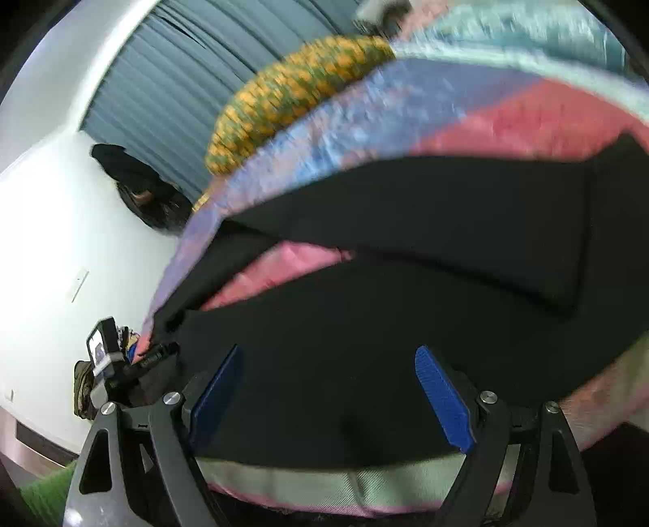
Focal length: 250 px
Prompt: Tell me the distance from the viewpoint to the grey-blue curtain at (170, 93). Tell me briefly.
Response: Depth: 152.5 centimeters.

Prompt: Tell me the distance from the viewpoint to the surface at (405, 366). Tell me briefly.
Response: Depth: 13.8 centimeters.

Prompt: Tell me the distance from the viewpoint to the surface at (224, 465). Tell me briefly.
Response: Depth: 16.9 centimeters.

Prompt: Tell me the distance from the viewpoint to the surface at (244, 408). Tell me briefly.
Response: Depth: 19.2 centimeters.

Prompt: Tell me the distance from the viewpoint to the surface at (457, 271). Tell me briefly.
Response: Depth: 14.6 centimeters.

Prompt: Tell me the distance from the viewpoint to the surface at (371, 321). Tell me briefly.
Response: Depth: 17.1 centimeters.

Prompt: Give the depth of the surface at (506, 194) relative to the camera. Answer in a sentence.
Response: The surface at (506, 194) sits about 14.1 centimeters away.

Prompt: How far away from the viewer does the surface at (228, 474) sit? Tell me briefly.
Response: About 16.4 centimeters from the camera.

